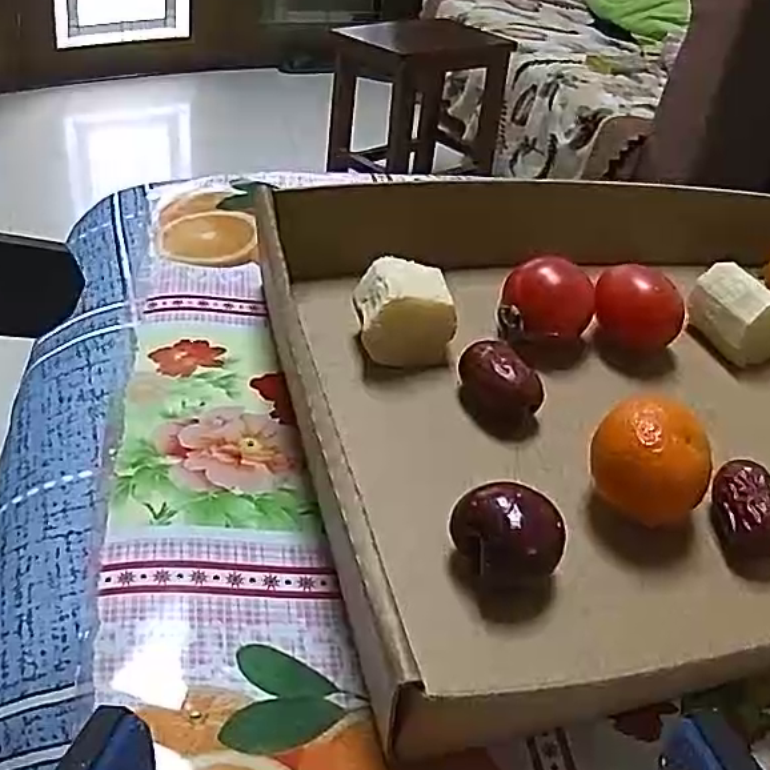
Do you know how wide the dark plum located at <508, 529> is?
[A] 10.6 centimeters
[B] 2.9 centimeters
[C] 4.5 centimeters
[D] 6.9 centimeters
[B]
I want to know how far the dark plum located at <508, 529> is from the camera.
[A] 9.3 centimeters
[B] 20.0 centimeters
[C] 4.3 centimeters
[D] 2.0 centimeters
[B]
